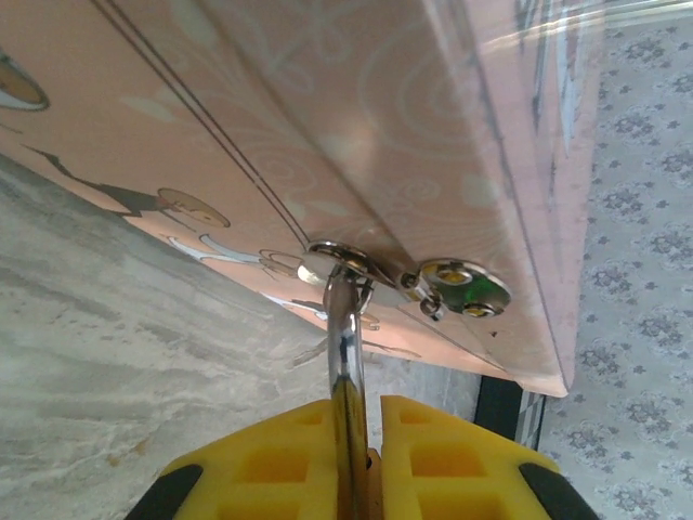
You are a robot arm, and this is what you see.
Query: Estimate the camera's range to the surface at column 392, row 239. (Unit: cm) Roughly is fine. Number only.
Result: 7
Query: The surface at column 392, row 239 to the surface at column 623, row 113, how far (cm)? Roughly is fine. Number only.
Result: 69
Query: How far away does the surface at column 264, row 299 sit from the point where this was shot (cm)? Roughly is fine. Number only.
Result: 16
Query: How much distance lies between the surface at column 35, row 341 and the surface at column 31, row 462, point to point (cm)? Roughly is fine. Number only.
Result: 3
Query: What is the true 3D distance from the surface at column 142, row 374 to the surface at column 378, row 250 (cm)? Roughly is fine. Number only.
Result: 9
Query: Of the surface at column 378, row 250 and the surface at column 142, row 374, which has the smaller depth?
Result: surface at column 378, row 250
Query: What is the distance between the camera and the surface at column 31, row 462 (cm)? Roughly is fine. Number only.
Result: 10
